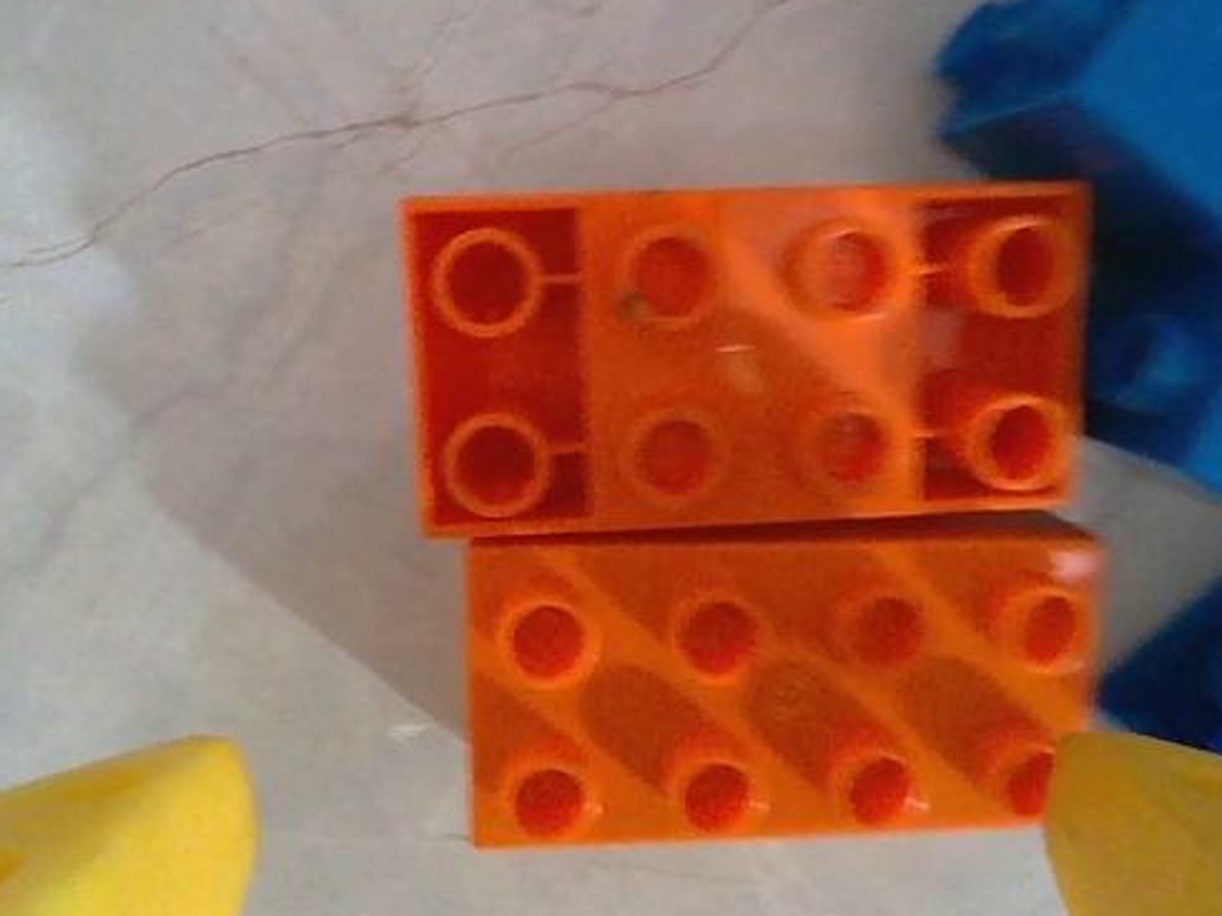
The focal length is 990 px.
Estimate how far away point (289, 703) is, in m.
0.113
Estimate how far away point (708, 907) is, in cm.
12.1
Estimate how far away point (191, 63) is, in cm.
10.1
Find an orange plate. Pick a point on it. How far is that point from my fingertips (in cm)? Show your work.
Where the fingertips would meet: pixel (649, 787), depth ≈ 9.3 cm
Orange plate: pixel (836, 676), depth ≈ 9.4 cm
Forward = object depth − fingertip depth = 9.4 − 9.3 = 0.1 cm
Right of the fingertips ≈ 1.8 cm
Down from the fingertips ≈ -1.0 cm
Distance = √(forward² + right² + down²) = √(0.1² + 1.8² + (-1.0)²) = 2.1 cm
